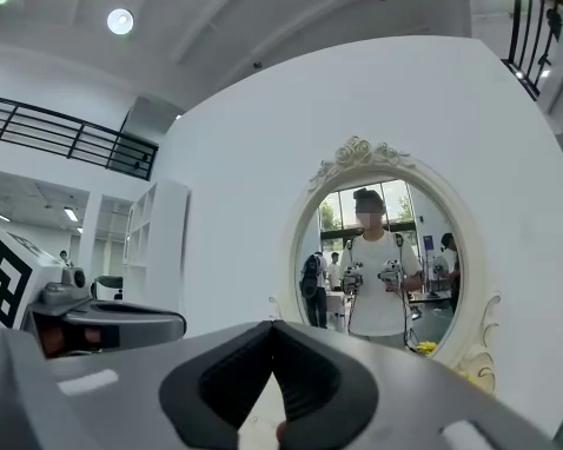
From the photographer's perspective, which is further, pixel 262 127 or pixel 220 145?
pixel 220 145

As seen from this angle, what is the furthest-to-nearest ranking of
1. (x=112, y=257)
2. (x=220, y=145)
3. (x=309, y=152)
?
(x=112, y=257), (x=220, y=145), (x=309, y=152)

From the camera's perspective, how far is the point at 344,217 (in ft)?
1.651

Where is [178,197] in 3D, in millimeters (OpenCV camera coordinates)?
(-775, -215, 1216)

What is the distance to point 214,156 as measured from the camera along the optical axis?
109.2 centimetres

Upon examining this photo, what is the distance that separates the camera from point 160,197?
110.1 cm

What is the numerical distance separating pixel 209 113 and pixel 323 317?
5.929 ft

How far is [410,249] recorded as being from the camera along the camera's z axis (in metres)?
0.389

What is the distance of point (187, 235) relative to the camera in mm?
1142

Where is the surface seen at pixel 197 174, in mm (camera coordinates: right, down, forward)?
(-623, -377, 1219)

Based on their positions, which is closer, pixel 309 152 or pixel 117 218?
pixel 309 152

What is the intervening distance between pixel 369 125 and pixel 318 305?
57.6 cm

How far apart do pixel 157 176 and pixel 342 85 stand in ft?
9.515

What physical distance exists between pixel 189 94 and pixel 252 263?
204.64 inches

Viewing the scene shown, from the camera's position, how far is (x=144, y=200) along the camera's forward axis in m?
1.334

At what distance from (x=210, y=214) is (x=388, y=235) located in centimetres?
86.4

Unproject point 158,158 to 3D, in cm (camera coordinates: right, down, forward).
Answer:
(-227.1, -126.2, 279.0)

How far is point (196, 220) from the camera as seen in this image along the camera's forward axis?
3.597 ft

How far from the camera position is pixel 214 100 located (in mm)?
1446

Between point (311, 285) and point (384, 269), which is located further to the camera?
point (311, 285)

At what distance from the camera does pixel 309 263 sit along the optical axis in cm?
53.5

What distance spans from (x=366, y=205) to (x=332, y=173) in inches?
5.19

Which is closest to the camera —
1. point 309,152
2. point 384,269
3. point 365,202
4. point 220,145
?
point 384,269
